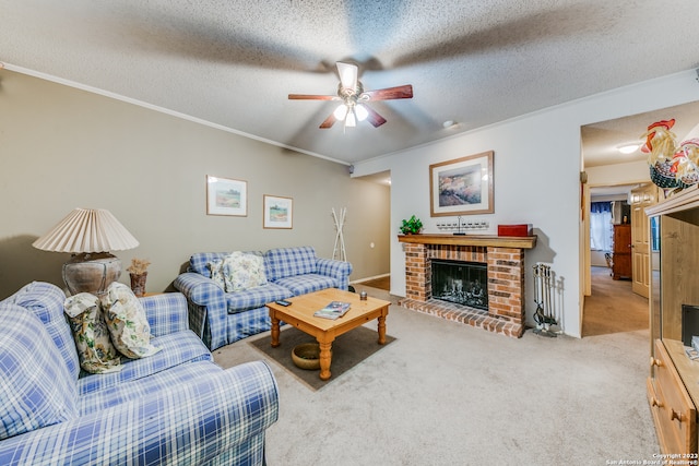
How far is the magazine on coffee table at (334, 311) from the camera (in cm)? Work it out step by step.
Edges: (314, 315), (350, 304)
Actual span ~ 33.2 cm
Span in the image = sqrt((350 - 314)**2 + (315 - 304)**2) = 38 px
Focal length ~ 250 px
Distance = focal length * actual span / span in the image = 250 * 33.2 / 38 = 218.4 cm
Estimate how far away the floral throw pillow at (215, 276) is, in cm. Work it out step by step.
Edges: (219, 258), (222, 290)
Actual span ~ 36.4 cm
Span in the image = sqrt((222 - 219)**2 + (290 - 258)**2) = 32 px
Distance = focal length * actual span / span in the image = 250 * 36.4 / 32 = 284.4 cm
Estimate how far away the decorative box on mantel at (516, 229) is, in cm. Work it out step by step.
Edges: (497, 230), (532, 230)
Actual span ~ 39.9 cm
Span in the image = 532 - 497 = 35 px
Distance = focal length * actual span / span in the image = 250 * 39.9 / 35 = 285.0 cm
